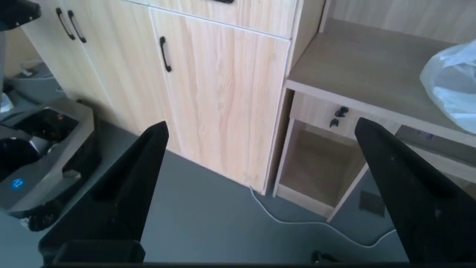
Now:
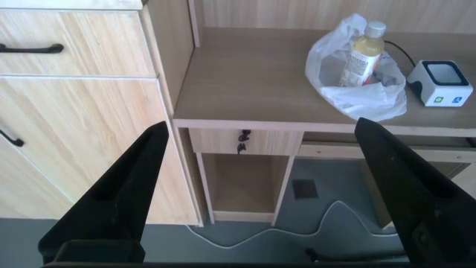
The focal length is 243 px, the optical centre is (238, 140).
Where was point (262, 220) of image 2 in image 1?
[320, 213]
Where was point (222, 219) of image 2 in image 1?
[283, 197]
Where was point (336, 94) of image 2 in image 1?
[449, 97]
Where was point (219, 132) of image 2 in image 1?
[319, 104]
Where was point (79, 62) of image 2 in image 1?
[239, 14]
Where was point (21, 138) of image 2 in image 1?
[171, 66]
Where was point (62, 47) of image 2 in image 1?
[233, 0]
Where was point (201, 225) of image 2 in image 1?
[263, 194]
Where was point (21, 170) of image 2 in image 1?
[157, 92]
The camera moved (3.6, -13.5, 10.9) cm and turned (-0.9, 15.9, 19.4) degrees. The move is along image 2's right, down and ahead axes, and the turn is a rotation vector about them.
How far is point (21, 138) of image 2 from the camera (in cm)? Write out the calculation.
In image 1: (171, 66)
Lens distortion: small
With the camera's turn undone = (171, 66) rotated by (0.9, -15.9, -19.4) degrees = (65, 94)
Shift in x = 65 − 21 = 44 px
Pixels from centre = 65 − 238 = -173 px
Depth = (focal length × move right − pixels from centre × move ahead) ÷ shift = (243 × 3.6 − (-173) × 10.9) ÷ 44 = (874.8 − (-1885.7)) ÷ 44 = 2760.5 ÷ 44 = 62.7 cm
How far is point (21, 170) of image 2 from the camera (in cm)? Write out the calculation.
In image 1: (157, 92)
Lens distortion: small
With the camera's turn undone = (157, 92) rotated by (0.9, -15.9, -19.4) degrees = (58, 127)
Shift in y = 127 − 170 = -43 px
Pixels from centre = 127 − 140 = -13 px
Depth = (focal length × move down − pixels from centre × move ahead) ÷ shift = (243 × (-13.5) − (-13) × 10.9) ÷ (-43) = (-3280.5 − (-141.7)) ÷ (-43) = -3138.8 ÷ (-43) = 73.0 cm
